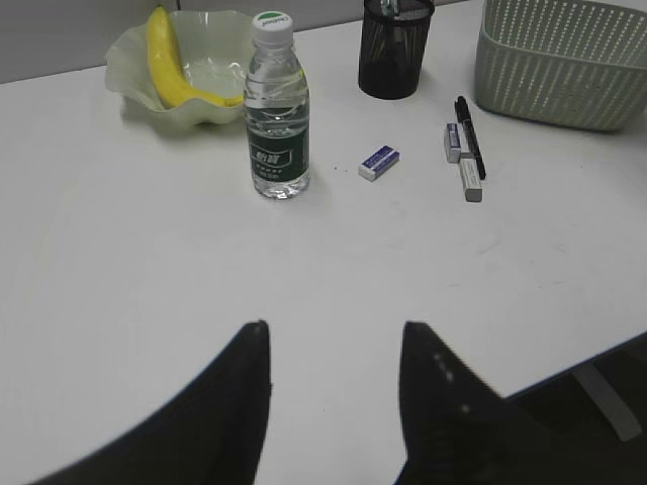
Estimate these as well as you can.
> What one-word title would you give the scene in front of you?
Tabletop
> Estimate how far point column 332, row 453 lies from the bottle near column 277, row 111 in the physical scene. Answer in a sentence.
The direct distance between the bottle near column 277, row 111 and point column 332, row 453 works out to 26.3 cm.
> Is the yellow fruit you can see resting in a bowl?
Yes, it is.
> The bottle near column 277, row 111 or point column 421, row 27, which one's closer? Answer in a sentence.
Of the bottle near column 277, row 111 and point column 421, row 27, the one nearer the lens is the bottle near column 277, row 111.
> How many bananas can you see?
Just one.
